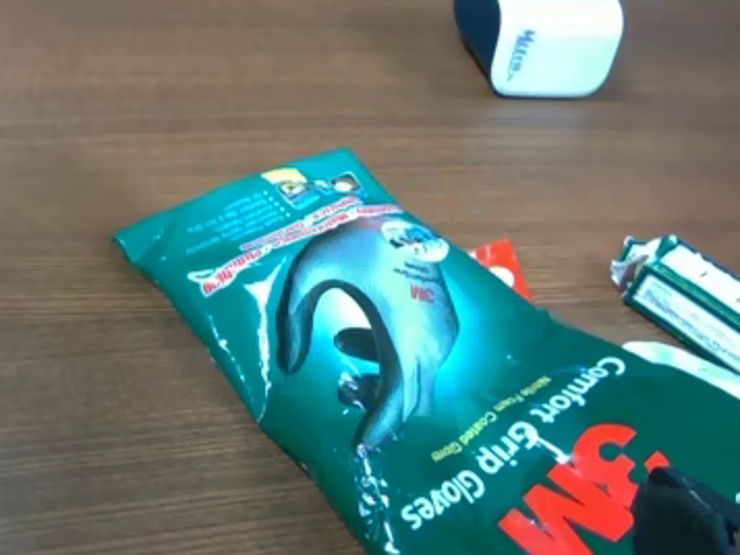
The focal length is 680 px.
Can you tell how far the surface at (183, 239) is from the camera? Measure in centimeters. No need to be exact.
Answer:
30 centimeters.
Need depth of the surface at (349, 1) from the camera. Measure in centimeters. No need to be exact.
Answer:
55 centimeters.
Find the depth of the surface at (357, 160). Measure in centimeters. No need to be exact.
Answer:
36 centimeters.
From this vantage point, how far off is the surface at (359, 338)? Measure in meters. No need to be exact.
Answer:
0.26 meters.
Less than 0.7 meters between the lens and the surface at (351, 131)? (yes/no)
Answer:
Yes.
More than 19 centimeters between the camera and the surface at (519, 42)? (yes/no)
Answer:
Yes.
